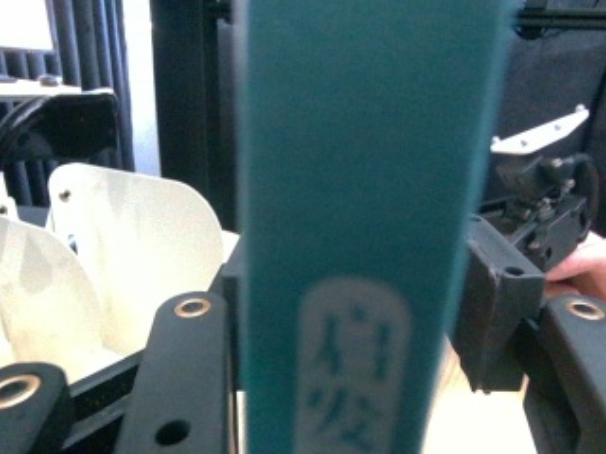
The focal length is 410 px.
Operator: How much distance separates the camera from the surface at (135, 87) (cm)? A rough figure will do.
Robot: 223 cm
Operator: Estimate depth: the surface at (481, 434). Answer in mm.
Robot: 302 mm
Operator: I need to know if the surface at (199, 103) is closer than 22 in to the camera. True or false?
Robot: false
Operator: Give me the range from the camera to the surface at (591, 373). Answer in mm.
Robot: 54 mm
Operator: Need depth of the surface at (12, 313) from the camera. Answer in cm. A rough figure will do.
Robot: 29 cm
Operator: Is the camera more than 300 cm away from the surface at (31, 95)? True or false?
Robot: false
